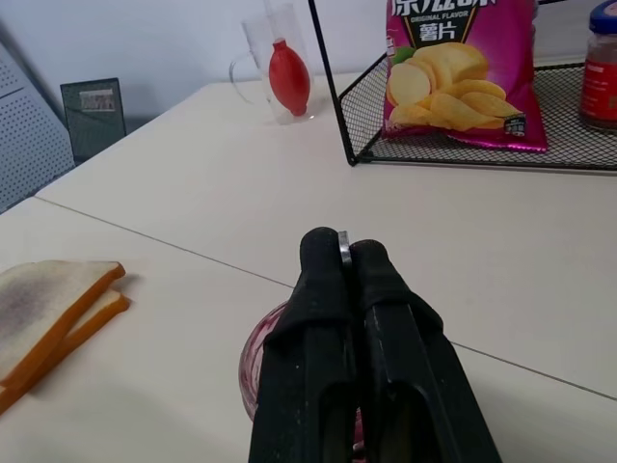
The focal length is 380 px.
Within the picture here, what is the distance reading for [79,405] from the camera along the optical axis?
232 mm

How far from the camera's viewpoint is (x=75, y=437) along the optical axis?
0.703ft

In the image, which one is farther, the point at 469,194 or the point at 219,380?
the point at 469,194

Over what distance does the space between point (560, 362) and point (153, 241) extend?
12.76 inches

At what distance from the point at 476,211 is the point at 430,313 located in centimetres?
21.7

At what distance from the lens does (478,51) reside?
0.847 ft

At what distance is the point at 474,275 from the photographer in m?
0.22

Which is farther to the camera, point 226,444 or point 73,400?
point 73,400

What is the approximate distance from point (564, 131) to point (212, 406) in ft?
1.07

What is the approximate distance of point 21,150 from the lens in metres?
1.30

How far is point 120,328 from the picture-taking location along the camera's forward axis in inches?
10.87

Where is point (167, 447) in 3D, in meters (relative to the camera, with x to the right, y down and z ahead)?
(-0.071, 0.111, 0.193)

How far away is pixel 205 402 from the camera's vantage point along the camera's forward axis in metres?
0.21

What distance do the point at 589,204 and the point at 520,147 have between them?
0.08m

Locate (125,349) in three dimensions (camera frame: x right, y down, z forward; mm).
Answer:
(-122, 81, 258)

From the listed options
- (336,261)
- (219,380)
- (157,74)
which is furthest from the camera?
(157,74)

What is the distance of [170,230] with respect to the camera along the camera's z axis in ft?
1.20

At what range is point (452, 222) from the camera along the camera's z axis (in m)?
0.26

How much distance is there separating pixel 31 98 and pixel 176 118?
100.6cm

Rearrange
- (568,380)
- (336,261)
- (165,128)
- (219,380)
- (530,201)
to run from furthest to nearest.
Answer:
(165,128) → (530,201) → (219,380) → (568,380) → (336,261)

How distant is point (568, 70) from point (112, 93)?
2.960 ft

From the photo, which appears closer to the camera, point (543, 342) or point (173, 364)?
point (543, 342)

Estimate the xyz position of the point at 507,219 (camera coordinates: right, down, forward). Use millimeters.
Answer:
(134, -8, 249)
